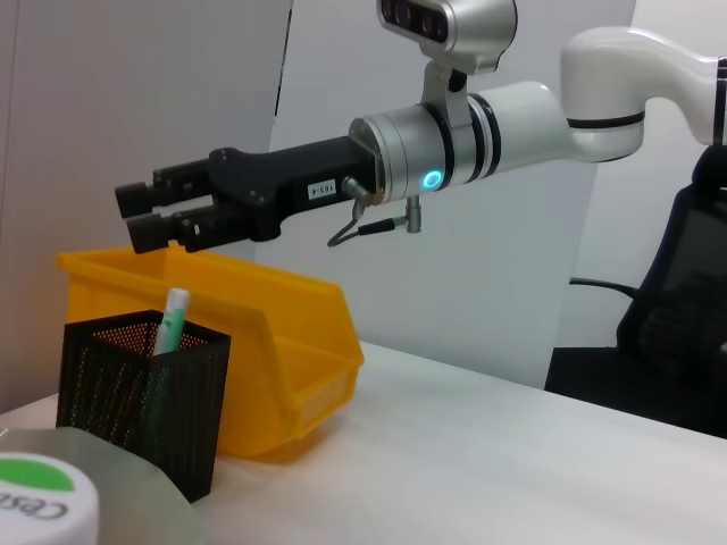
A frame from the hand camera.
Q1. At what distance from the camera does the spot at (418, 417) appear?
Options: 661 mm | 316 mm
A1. 661 mm

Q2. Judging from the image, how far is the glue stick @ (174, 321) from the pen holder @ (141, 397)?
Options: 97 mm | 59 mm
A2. 59 mm

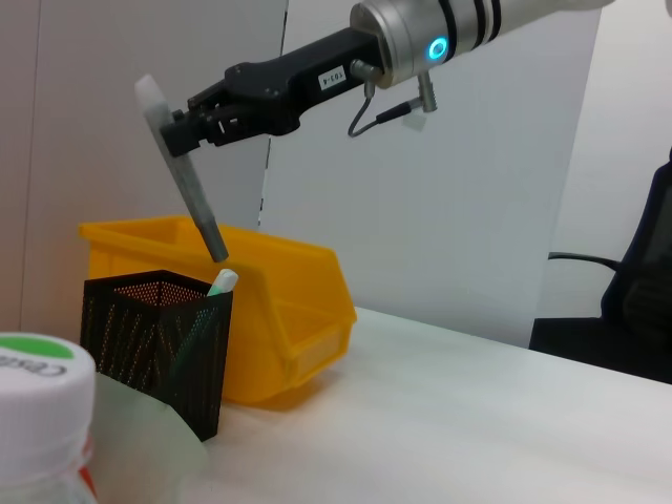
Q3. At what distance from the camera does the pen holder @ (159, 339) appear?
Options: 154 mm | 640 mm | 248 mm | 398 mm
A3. 398 mm

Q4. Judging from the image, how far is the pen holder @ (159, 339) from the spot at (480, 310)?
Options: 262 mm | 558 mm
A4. 558 mm

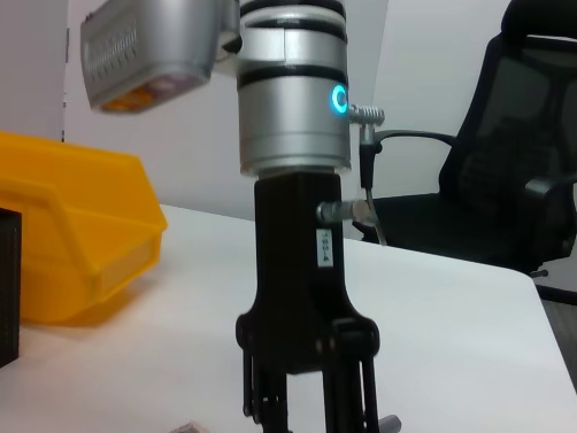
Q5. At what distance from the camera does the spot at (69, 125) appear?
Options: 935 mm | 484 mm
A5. 935 mm

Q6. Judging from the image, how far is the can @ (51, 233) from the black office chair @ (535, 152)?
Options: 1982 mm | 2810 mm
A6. 1982 mm

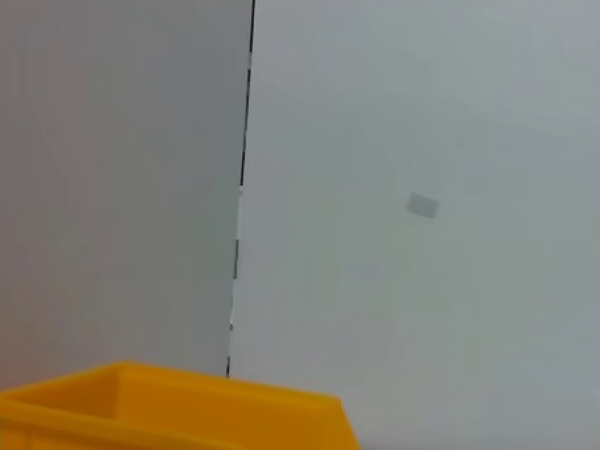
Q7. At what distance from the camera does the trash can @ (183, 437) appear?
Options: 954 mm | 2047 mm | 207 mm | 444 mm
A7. 444 mm

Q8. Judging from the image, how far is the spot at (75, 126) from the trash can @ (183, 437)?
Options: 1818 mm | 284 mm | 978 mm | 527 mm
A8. 284 mm

